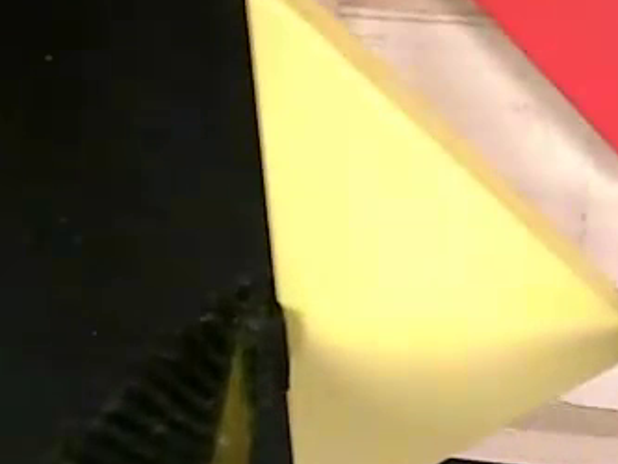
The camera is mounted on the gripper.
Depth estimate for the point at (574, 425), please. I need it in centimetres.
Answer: roughly 17.5 cm
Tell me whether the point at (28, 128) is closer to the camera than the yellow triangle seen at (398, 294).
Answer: no
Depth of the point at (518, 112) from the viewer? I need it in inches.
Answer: roughly 5.4 in
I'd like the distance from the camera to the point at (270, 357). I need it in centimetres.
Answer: roughly 11.9 cm
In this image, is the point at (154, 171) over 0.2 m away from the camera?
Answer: no
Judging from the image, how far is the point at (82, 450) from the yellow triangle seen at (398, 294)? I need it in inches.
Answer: roughly 1.7 in
